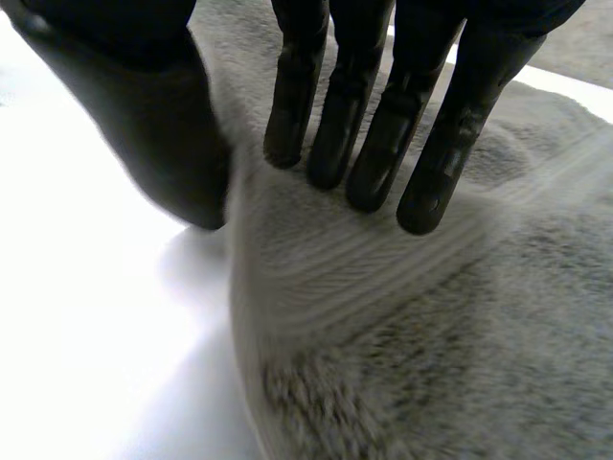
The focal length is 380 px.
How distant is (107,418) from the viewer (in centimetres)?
21.5

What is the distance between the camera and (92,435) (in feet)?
0.69

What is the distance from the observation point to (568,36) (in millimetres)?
552

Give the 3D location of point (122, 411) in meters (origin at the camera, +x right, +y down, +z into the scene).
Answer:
(-0.105, 0.108, 0.218)

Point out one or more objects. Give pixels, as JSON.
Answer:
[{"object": "towel", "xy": [430, 335]}]

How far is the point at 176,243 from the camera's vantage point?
29.4cm

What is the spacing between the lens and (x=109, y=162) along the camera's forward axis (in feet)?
1.14

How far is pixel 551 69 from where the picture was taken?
579 millimetres

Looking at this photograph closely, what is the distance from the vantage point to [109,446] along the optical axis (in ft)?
0.68

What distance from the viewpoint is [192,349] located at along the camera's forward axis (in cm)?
24.3

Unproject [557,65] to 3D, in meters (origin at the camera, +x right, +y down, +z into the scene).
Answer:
(0.390, -0.247, 0.572)

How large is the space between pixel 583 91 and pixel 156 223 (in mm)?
596
